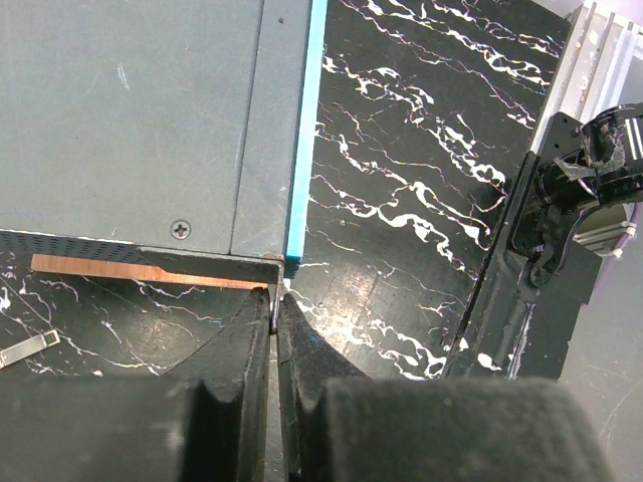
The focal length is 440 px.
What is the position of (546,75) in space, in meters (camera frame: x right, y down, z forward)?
(0.289, -0.214, 0.589)

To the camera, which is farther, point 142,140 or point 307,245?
point 307,245

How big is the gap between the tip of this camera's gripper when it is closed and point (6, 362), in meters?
0.351

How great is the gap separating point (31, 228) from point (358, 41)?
498mm

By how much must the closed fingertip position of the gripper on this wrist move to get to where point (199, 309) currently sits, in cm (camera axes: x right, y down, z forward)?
(-10.3, 4.8, 26.8)

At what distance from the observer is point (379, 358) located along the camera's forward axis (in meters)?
0.450

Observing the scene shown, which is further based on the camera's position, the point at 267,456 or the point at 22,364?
the point at 22,364

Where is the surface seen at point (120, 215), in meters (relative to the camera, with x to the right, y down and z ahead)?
(-0.056, -0.007, 0.115)

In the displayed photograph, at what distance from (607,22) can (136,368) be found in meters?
0.742

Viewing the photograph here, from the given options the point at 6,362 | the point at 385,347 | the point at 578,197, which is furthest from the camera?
the point at 578,197

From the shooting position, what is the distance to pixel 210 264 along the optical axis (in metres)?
0.125

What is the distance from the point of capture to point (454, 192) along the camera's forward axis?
516mm

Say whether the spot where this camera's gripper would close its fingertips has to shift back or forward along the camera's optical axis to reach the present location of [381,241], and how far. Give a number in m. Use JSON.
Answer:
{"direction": "forward", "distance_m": 0.332}

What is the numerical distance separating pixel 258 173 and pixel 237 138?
12 mm

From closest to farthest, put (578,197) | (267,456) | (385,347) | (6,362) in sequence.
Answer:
1. (267,456)
2. (6,362)
3. (385,347)
4. (578,197)

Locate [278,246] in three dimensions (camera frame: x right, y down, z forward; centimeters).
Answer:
(-1.2, 0.2, 12.0)

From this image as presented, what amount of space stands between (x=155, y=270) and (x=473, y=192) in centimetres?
36.5

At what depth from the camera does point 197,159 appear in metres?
0.122

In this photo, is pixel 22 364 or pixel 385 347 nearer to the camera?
pixel 22 364

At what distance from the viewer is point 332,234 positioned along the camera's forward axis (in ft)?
1.535

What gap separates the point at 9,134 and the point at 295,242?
88mm

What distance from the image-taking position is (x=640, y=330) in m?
0.535

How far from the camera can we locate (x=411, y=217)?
49.6 cm

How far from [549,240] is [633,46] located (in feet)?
1.089

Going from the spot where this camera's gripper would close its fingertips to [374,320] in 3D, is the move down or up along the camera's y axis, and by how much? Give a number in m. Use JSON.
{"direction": "down", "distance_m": 0.064}

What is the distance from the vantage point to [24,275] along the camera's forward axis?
1.256 ft

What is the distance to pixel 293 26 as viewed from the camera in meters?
0.135
